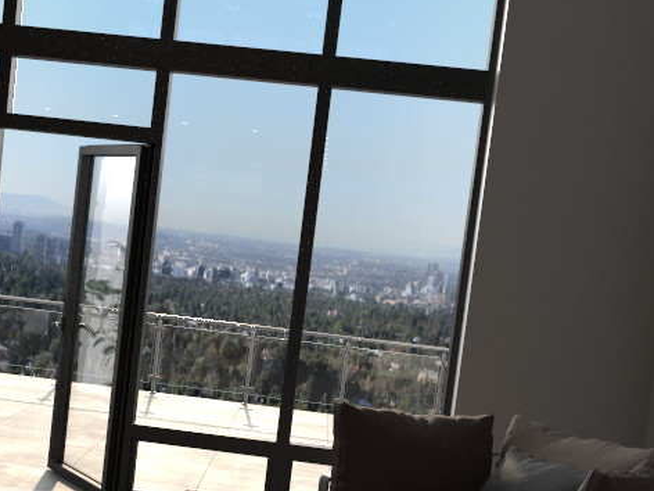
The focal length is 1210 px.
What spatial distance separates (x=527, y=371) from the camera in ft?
20.6

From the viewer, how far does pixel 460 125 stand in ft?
21.5

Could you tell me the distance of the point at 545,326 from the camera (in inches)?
247

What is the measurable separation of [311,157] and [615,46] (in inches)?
62.8

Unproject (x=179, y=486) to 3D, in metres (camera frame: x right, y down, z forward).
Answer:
(-0.80, 1.32, 6.53)

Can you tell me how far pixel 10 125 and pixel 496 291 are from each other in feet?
8.88

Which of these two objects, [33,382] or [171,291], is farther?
[33,382]

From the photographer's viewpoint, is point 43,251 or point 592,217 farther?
point 43,251

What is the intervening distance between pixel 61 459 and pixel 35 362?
4.17m

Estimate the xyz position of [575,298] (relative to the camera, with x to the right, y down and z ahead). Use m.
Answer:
(1.24, 0.28, 6.29)

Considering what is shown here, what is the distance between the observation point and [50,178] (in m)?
24.0

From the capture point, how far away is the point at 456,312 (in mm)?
6447

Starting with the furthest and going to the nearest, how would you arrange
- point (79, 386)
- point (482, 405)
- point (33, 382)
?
point (33, 382) → point (79, 386) → point (482, 405)

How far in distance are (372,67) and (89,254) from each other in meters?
1.98

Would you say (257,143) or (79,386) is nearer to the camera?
(257,143)

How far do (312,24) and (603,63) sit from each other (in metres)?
1.49

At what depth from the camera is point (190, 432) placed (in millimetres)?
6443

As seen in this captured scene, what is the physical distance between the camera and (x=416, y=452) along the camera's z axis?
5.12 metres

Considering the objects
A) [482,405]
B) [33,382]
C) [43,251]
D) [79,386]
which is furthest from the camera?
[43,251]

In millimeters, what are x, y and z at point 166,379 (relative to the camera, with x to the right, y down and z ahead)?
(-873, 730, 6550)

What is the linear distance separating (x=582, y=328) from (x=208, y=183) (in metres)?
2.08

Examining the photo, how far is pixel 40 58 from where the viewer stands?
651 cm

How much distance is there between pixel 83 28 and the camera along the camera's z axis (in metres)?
6.55
